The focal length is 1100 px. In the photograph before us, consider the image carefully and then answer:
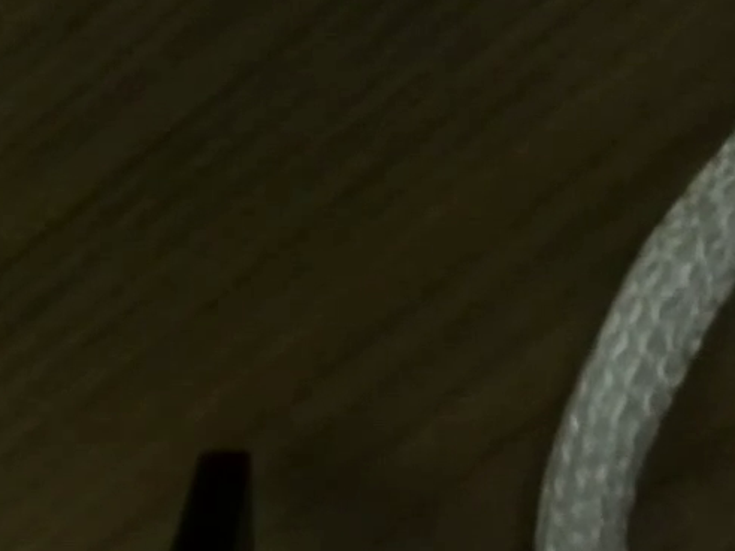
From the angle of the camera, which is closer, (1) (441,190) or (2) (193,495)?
(2) (193,495)

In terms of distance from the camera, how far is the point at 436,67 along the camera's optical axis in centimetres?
16.5

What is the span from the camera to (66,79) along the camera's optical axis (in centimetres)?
16.0

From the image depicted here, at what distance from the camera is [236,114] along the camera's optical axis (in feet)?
0.533

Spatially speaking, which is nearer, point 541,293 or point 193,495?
point 193,495

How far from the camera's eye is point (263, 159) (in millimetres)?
164

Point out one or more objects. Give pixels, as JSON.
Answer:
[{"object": "white braided rope", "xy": [652, 341]}]

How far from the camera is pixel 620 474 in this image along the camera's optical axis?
6.37 inches

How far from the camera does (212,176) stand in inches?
6.43

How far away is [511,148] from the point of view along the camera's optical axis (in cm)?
16.7

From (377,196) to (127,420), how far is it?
0.051 meters

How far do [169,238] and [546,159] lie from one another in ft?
0.190

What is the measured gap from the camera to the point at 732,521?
17.8 cm

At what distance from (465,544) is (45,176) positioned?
0.087 m

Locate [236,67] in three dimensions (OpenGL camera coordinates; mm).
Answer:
(-19, 30, -162)

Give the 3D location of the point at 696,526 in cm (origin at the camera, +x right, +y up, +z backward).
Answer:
(5.4, -4.1, -17.8)

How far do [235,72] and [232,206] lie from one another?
2.0cm

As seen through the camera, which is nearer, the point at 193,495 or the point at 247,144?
the point at 193,495
